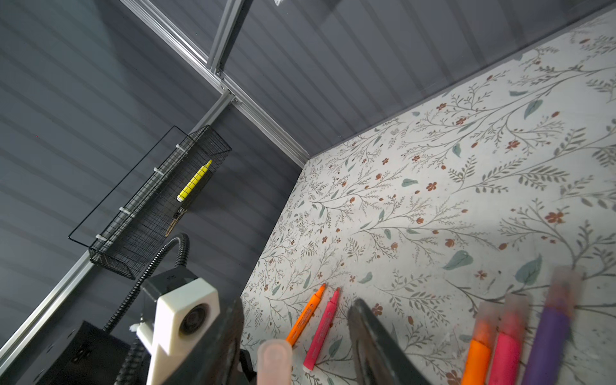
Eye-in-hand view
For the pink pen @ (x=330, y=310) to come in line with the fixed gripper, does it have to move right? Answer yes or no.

No

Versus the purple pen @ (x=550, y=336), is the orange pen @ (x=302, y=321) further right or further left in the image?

Left

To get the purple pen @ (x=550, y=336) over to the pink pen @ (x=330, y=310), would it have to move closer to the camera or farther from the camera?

Farther

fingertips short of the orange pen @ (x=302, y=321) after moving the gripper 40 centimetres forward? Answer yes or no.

No

